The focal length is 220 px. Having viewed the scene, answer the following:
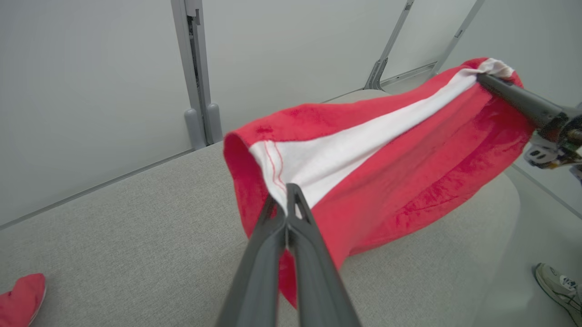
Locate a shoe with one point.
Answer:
[557, 284]

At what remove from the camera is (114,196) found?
1.114 feet

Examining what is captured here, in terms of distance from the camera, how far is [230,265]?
0.290 m

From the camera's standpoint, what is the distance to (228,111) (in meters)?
0.760

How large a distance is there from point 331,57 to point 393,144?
0.866m

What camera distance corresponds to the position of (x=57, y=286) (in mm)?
247

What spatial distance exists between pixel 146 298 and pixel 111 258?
0.074 metres

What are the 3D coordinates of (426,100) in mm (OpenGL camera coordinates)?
(120, 65, -193)

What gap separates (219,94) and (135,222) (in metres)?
0.494

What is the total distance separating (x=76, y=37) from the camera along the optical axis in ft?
1.305

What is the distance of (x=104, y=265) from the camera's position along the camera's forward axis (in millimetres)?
270

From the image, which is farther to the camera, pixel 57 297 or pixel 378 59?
pixel 378 59

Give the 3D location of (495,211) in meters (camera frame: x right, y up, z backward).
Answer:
(0.421, -0.078, -0.441)

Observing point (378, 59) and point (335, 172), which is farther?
point (378, 59)

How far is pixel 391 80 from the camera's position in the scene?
1.401m

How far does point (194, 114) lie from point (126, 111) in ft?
0.573

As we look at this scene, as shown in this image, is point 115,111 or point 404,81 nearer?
point 115,111

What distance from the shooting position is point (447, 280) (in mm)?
337
